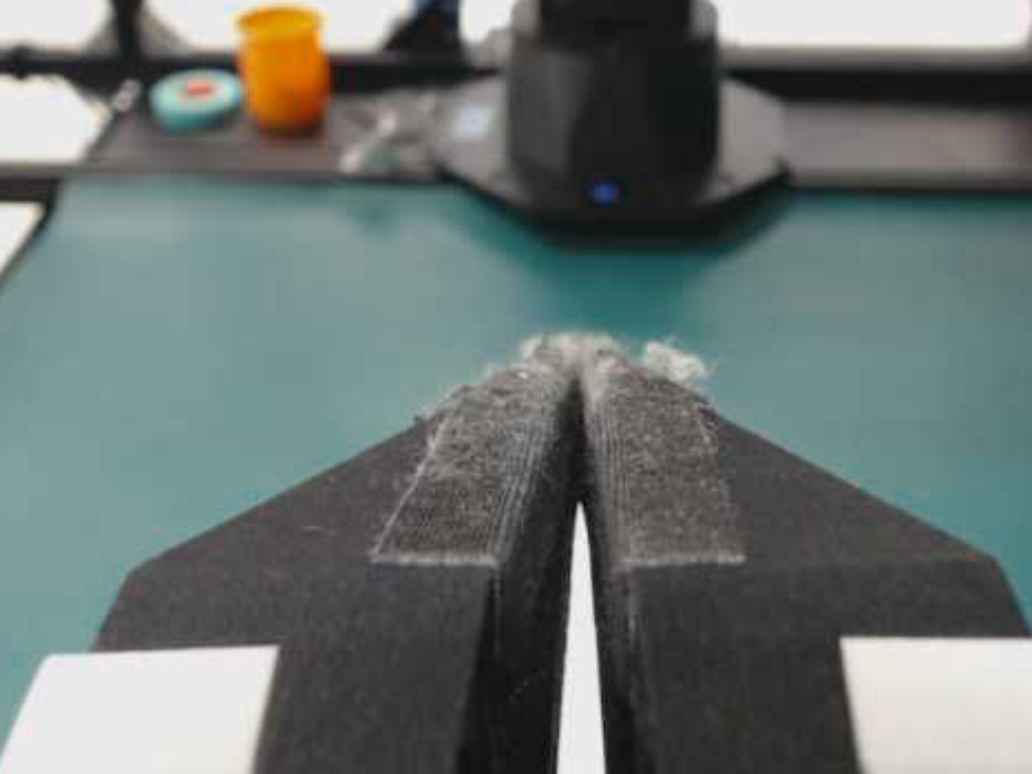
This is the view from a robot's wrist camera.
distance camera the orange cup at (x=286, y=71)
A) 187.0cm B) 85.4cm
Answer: B
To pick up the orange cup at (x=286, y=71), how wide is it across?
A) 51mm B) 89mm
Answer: A
